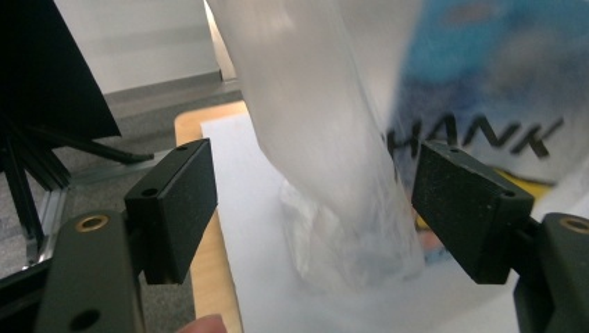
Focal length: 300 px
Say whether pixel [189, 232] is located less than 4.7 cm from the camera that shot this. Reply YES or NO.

NO

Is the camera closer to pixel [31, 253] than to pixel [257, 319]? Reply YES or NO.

NO

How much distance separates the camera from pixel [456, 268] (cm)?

~30.4 cm

